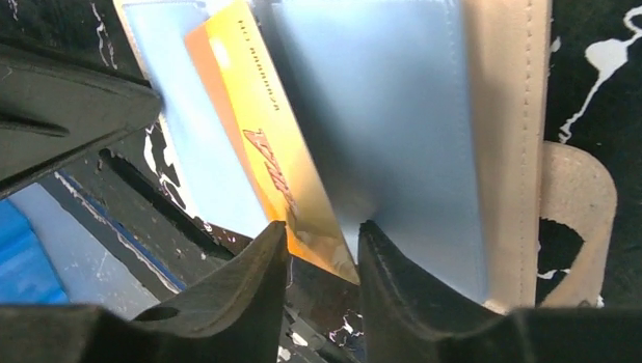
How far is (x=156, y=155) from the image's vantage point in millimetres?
231

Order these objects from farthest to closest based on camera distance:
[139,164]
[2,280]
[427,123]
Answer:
[2,280], [139,164], [427,123]

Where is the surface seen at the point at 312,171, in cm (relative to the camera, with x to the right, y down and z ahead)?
(-0.2, -0.3, 12.9)

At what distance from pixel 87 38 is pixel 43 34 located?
0.049m

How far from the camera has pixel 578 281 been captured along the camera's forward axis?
0.378 feet

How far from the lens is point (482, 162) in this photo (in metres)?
0.110

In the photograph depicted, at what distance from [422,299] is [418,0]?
0.060m

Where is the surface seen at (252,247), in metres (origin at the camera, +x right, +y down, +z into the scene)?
(-0.017, 0.017, 0.116)

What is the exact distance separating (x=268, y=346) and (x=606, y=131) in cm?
8.5

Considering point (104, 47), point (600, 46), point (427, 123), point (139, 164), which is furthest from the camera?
point (139, 164)

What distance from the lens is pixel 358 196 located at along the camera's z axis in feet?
0.448

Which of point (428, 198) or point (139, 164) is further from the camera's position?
point (139, 164)

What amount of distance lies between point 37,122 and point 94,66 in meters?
0.029

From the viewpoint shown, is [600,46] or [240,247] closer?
[600,46]

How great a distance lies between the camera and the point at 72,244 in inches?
18.09

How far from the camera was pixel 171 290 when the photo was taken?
0.332 metres

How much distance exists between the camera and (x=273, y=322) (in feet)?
0.344

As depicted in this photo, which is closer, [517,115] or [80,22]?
[517,115]

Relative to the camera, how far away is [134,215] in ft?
1.014

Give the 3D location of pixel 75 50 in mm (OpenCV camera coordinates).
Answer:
(-123, -66, 224)

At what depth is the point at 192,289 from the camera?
89mm

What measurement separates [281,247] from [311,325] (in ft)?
0.419

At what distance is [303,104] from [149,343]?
0.095 metres
